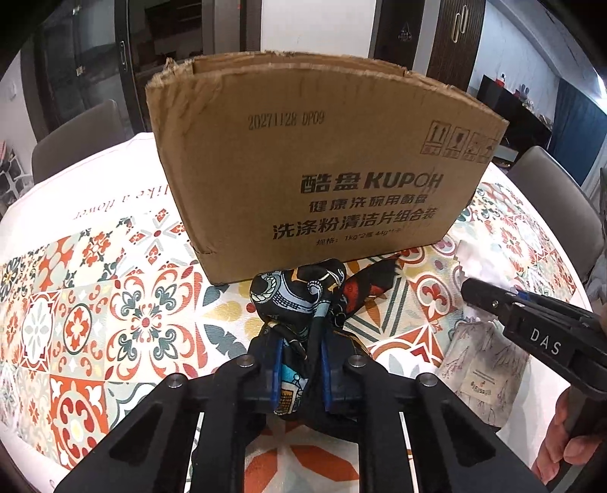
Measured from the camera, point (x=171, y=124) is 7.1 cm away.
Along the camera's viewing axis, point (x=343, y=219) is 14.8 cm out.
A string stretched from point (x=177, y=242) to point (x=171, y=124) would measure 15.5 cm.
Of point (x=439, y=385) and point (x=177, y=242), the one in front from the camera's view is point (x=439, y=385).
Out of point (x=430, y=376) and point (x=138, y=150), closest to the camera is point (x=430, y=376).
